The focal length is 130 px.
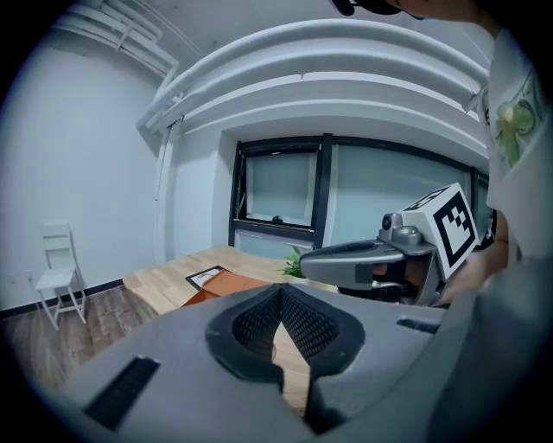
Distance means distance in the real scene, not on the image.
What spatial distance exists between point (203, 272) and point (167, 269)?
21.7 centimetres

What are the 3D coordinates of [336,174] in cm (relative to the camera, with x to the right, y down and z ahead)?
(51.6, -41.4, 106.2)

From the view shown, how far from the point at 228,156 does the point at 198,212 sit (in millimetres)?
643

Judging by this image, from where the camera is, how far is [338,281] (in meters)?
0.10

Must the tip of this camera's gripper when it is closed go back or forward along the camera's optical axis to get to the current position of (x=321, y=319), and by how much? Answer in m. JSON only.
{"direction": "back", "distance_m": 0.053}

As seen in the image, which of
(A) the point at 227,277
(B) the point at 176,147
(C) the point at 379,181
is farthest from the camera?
(B) the point at 176,147

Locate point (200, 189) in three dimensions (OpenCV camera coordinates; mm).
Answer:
(-760, -308, 1161)

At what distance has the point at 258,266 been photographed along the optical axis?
2.519 ft

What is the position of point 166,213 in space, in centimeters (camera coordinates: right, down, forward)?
(-135.7, -9.6, 130.3)

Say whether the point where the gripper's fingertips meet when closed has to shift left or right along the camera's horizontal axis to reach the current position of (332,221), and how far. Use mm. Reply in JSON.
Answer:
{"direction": "right", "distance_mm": 476}

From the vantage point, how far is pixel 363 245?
0.16 metres

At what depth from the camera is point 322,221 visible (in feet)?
3.45

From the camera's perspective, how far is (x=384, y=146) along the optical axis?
86.7 centimetres

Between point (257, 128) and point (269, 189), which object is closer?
point (257, 128)

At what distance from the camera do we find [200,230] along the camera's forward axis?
1188 mm

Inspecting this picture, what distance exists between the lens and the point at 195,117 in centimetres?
105.1

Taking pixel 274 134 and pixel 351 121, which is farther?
pixel 274 134

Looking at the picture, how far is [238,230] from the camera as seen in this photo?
4.650ft

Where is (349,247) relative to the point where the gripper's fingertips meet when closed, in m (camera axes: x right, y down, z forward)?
(0.092, -0.017, 0.059)

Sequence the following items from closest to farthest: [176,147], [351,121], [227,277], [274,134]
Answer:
[227,277] → [351,121] → [274,134] → [176,147]

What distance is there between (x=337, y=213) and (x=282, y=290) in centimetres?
114.4

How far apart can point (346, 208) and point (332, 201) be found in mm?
146

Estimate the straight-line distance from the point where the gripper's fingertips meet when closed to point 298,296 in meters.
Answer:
0.03

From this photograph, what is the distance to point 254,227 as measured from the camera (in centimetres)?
131.1

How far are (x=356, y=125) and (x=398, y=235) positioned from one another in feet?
3.60

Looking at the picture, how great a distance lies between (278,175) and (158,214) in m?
1.39

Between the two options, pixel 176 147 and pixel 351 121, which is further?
pixel 176 147
